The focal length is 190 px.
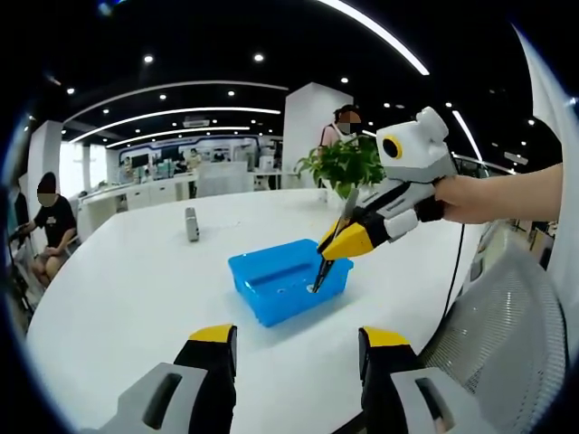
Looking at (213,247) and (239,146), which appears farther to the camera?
(239,146)

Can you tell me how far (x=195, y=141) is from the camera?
13.727ft

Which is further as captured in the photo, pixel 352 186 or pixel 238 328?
pixel 352 186

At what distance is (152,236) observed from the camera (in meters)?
0.471

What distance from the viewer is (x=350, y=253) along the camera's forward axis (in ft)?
0.579

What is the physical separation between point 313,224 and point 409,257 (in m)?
0.321

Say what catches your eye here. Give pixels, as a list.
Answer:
- container (271, 294)

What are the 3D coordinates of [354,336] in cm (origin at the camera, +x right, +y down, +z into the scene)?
(7.2, 13.4, 21.8)

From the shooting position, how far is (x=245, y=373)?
16.0 centimetres

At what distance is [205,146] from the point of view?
433.7 centimetres

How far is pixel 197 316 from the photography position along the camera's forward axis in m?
0.230

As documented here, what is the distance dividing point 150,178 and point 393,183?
5552 mm

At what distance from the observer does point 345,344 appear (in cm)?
20.6

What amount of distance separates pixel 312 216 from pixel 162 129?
5591mm

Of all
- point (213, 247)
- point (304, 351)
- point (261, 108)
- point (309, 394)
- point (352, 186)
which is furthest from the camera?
point (261, 108)

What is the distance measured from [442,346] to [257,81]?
422.6cm

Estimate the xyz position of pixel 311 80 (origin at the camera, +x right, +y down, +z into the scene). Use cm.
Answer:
(22.8, -288.9, 271.9)

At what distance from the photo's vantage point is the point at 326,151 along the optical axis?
73.6 cm
